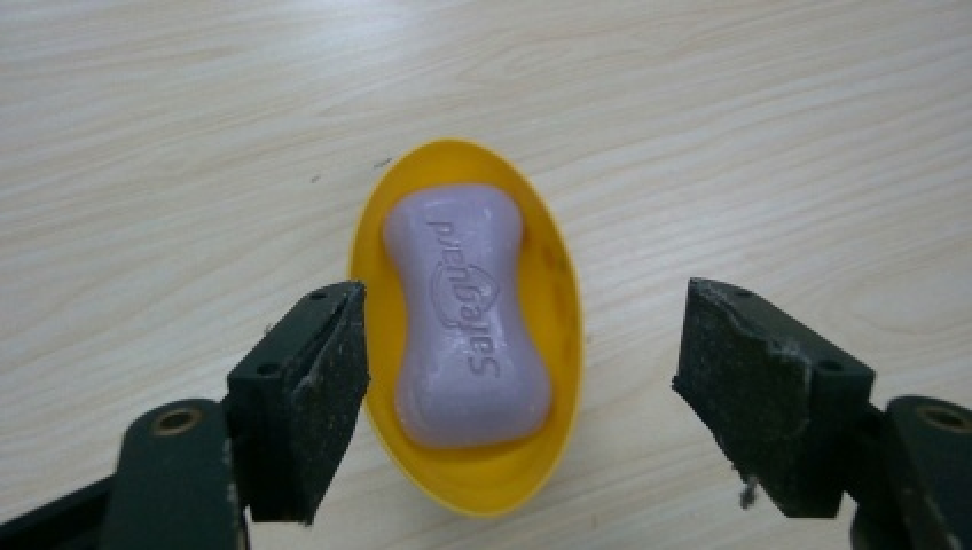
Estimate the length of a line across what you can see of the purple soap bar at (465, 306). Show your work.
Actual size ≈ 9.2 cm
Edges: (456, 184), (477, 442)
Size in pixels = √((477 - 456)² + (442 - 184)²) = 259 px
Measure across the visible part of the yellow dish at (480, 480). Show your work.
Actual size ≈ 12.9 cm
Edges: (449, 142), (491, 515)
Size in pixels = √((491 - 449)² + (515 - 142)²) = 375 px
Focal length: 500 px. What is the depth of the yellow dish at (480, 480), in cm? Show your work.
Distance from the camera = focal length × actual size / size in pixels = 500 × 12.9 / 375 = 17.2 cm
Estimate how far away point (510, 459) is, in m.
0.168
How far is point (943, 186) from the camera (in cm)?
25.5
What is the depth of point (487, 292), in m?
0.173
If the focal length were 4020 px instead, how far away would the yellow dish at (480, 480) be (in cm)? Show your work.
Distance from the camera = focal length × actual size / size in pixels = 4020 × 12.9 / 375 = 138.3 cm
